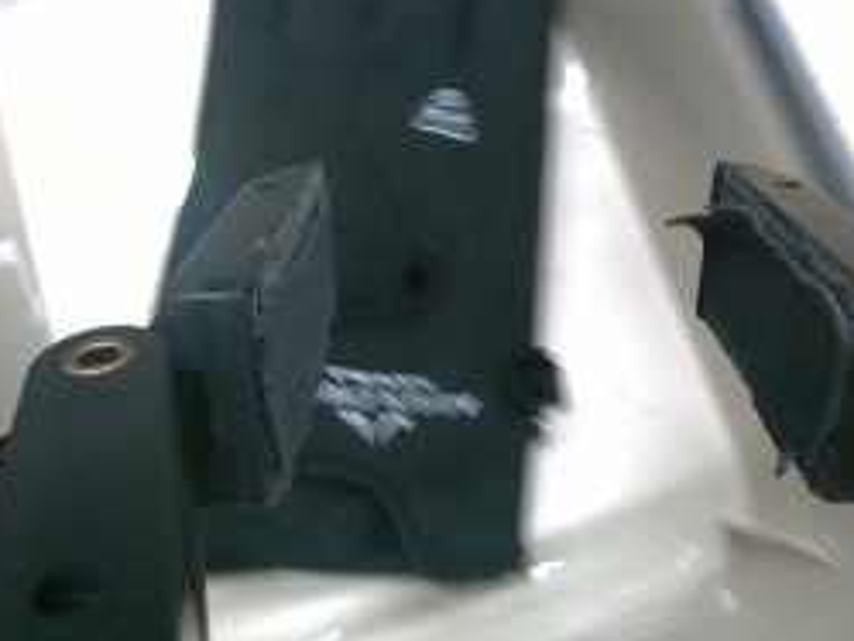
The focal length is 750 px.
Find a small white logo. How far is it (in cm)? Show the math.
Position in the image: (375, 399)
Opposite edges: (396, 432), (402, 374)
Apparent span = sqrt((402 - 396)**2 + (432 - 374)**2) = 58 px
Actual span ~ 1.4 cm
Depth = focal length * actual span / apparent span = 750 * 1.4 / 58 = 18.1 cm
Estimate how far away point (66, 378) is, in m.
0.069
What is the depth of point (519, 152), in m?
0.219
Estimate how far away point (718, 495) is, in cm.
21.9
